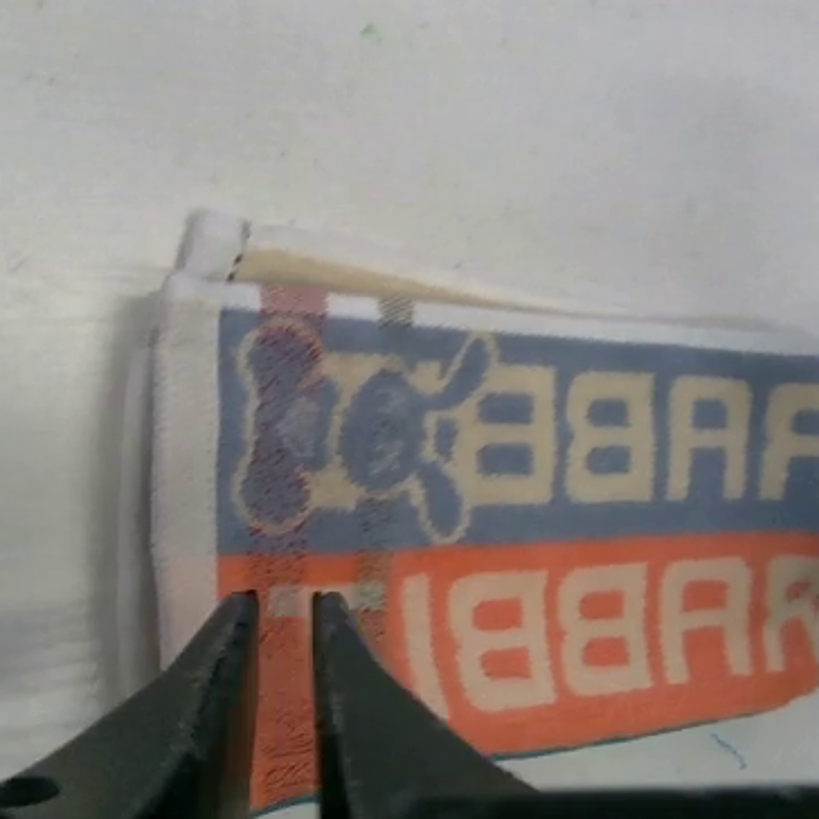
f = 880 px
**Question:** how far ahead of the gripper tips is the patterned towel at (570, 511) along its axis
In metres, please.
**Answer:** about 0.082 metres

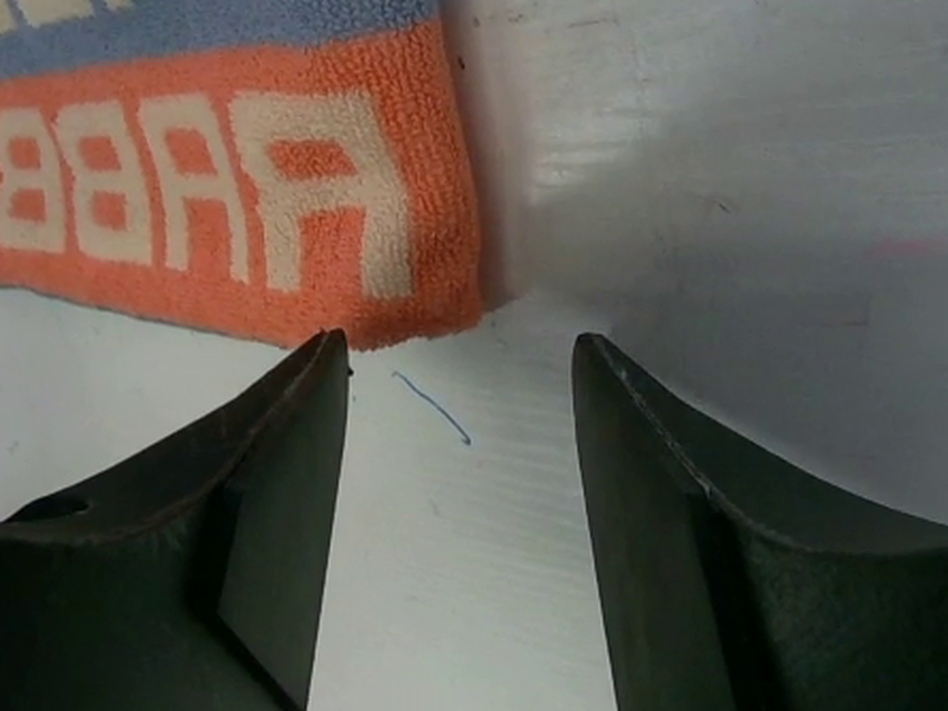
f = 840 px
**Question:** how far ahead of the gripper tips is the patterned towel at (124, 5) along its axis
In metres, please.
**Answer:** about 0.070 metres

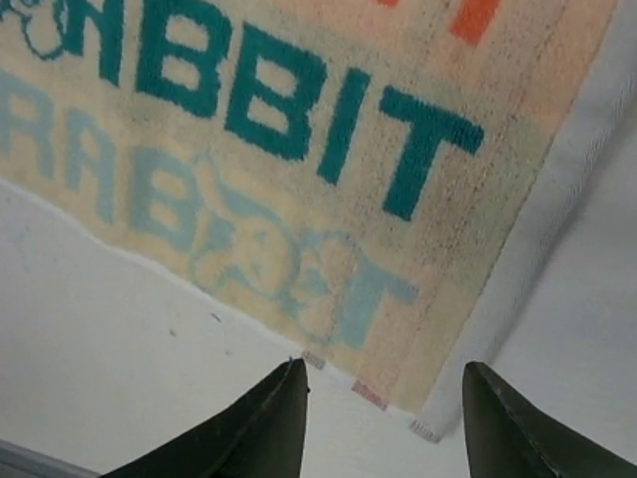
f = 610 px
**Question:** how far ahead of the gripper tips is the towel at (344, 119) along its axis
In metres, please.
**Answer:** about 0.096 metres

